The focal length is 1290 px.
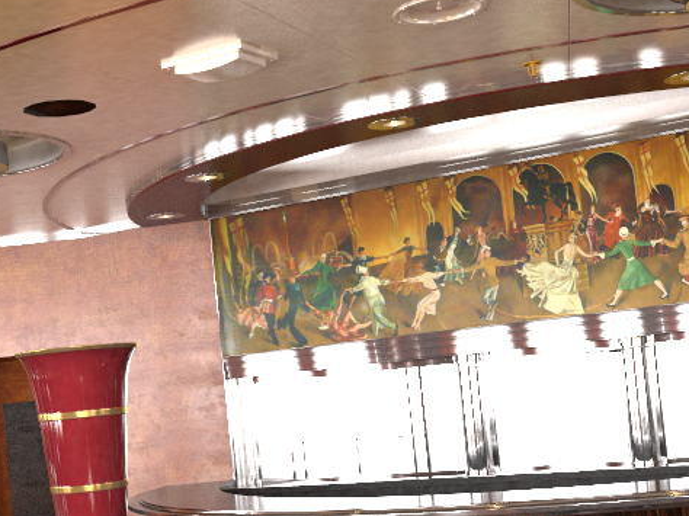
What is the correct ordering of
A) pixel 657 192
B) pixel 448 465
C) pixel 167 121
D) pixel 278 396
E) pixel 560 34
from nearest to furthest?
pixel 560 34 < pixel 167 121 < pixel 657 192 < pixel 448 465 < pixel 278 396

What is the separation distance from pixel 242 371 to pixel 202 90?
16.6 ft

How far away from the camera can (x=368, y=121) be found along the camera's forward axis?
8.59m

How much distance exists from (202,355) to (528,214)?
11.2ft

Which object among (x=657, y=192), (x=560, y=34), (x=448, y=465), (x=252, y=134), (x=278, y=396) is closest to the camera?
(x=560, y=34)

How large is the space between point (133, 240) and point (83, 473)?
8.74 m

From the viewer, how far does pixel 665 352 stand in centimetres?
1056

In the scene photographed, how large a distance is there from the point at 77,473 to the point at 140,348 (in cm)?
860

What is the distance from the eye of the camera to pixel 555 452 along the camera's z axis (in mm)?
10923

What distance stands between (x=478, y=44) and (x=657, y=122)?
3.64 m

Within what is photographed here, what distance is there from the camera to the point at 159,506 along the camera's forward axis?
32.2 ft

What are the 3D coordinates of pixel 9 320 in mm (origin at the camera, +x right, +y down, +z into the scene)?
(-3348, 618, 12676)

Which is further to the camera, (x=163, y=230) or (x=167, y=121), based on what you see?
(x=163, y=230)

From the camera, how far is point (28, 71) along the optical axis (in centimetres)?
667

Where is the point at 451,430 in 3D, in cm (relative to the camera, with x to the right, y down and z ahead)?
(94, 152, 1137)

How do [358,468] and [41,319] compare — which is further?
[41,319]

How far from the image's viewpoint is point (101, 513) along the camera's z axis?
3.86m

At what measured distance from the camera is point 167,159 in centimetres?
944

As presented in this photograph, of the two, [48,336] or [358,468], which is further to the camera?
[48,336]

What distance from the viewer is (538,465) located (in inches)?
432

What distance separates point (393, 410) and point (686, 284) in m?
2.84

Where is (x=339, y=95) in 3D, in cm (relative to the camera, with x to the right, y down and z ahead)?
(-4, -99, 802)

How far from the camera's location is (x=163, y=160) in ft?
31.1
